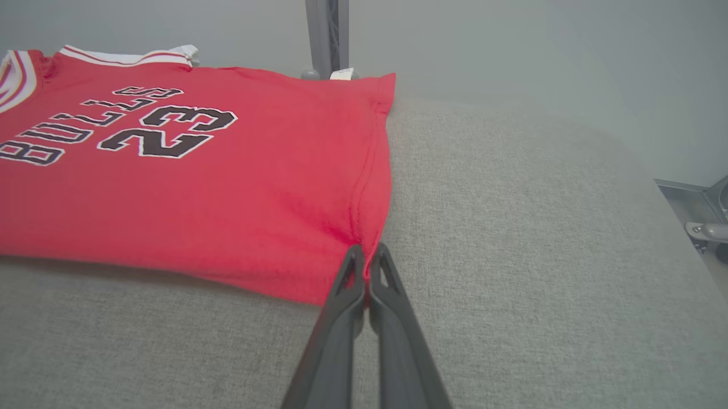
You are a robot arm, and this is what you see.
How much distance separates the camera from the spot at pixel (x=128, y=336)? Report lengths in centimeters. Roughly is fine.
Roughly 14 centimeters.

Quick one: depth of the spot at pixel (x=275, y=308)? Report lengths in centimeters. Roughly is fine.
That's 15 centimeters.

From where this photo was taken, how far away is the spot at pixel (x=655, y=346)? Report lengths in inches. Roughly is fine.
Roughly 6 inches.

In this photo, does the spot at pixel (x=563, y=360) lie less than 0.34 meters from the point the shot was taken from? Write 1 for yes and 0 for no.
1

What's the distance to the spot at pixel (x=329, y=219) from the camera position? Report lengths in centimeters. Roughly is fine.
That's 17 centimeters.

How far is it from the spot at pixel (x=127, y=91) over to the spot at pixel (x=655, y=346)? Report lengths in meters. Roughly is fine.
About 0.47 meters apart.

